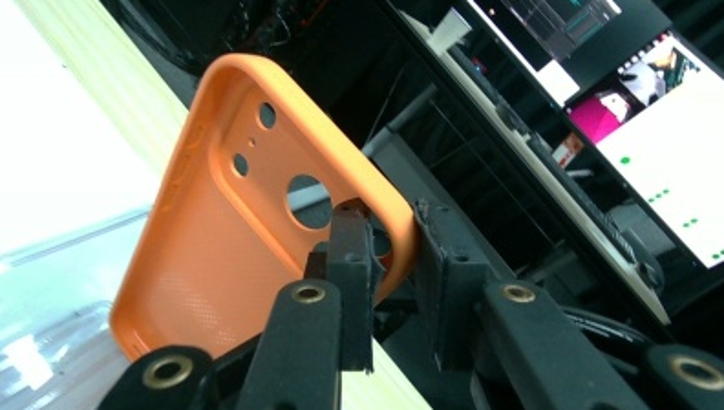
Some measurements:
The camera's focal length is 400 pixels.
Guess how far the surface at (x=490, y=169) is from the lens. Tell me briefly.
Close to 64.5 in.
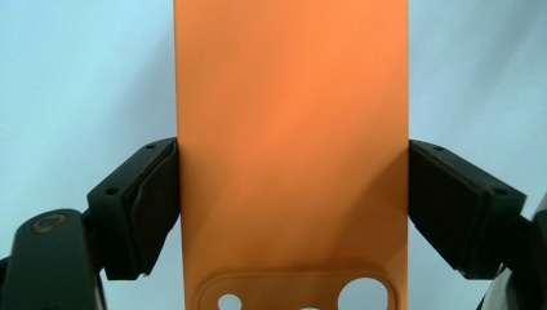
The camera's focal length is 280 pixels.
Guess how far the orange phone case near (x=290, y=141) is from the lens. Tell me briefly.
Close to 3.3 in.
